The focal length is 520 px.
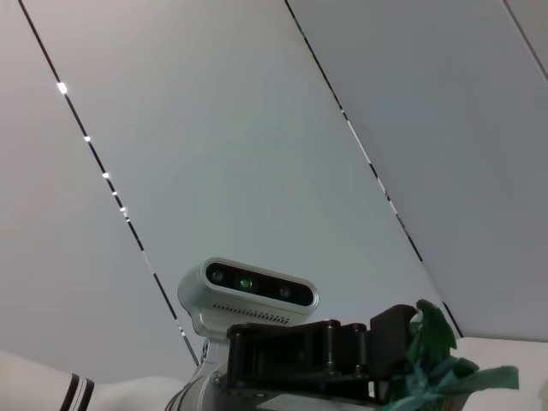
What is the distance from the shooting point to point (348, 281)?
856 mm

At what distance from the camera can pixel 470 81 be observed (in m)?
0.606

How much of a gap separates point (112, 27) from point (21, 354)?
51.4cm

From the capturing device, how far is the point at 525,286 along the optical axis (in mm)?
678

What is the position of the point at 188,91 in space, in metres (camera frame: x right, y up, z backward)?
(-0.149, 0.189, -0.852)

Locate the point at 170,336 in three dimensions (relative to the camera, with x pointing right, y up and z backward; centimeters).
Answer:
(-16.3, -19.3, -77.6)

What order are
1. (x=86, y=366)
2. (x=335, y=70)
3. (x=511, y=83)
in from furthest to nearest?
(x=335, y=70)
(x=86, y=366)
(x=511, y=83)

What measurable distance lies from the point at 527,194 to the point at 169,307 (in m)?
0.513

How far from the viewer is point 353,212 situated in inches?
34.55

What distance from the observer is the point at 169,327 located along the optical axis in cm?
77.8

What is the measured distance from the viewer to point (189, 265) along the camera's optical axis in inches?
31.56

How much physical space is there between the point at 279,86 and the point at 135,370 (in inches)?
20.01

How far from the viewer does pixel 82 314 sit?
0.752 metres

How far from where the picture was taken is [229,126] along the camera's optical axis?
2.811ft

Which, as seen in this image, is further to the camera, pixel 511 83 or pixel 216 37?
pixel 216 37

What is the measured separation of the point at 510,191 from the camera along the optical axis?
0.625m

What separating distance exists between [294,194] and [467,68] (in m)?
0.352

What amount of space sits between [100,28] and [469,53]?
569 millimetres

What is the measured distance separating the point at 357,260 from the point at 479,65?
0.386 metres

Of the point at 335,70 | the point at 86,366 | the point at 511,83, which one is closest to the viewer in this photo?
the point at 511,83

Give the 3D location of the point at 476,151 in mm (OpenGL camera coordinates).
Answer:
(244, 68, -649)
